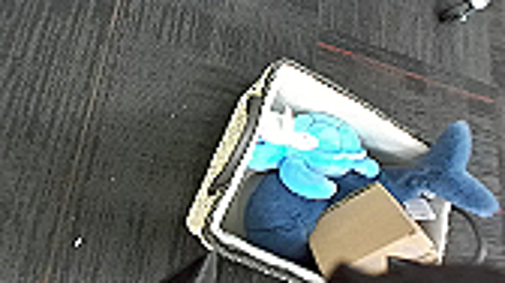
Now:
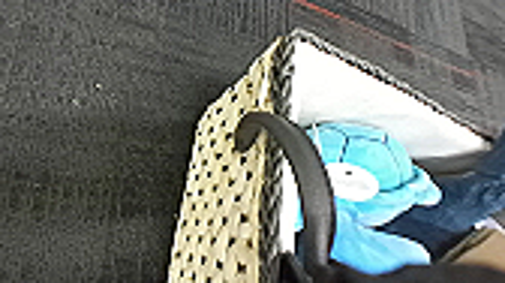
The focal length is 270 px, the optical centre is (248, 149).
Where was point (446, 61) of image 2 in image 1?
[462, 89]
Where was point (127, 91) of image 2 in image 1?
[200, 110]
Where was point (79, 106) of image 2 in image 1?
[174, 118]
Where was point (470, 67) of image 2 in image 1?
[492, 94]
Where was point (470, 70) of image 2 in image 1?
[492, 97]
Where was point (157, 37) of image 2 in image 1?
[219, 77]
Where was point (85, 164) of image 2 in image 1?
[175, 151]
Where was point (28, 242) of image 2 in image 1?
[146, 189]
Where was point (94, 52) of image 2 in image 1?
[183, 87]
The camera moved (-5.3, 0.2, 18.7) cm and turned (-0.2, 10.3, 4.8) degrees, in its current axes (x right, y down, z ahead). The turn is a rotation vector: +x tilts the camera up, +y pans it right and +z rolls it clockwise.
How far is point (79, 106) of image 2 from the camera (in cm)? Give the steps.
Match in image 1: (174, 118)
Lens distortion: small
Corrected for the turn = (174, 118) rotated by (0.2, -10.3, -4.8) degrees = (116, 124)
Shift in x = 116 − 79 = 37 px
Pixels from centre = 116 − 248 = -132 px
Depth = (focal length × move right − pixels from centre × move ahead) / shift = (270 × (-5.3) − (-132) × 18.7) / 37 = (-1431 − (-2468.4)) / 37 = 1037.4 / 37 = 28.0 cm
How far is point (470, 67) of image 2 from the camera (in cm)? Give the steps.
Match in image 1: (492, 94)
Lens distortion: small
Corrected for the turn = (492, 94) rotated by (0.2, -10.3, -4.8) degrees = (411, 84)
Shift in x = 411 − 470 = -59 px
Pixels from centre = 411 − 248 = 163 px
Depth = (focal length × move right − pixels from centre × move ahead) / shift = (270 × (-5.3) − 163 × 18.7) / (-59) = (-1431 − 3048.1) / (-59) = -4479.1 / (-59) = 75.9 cm
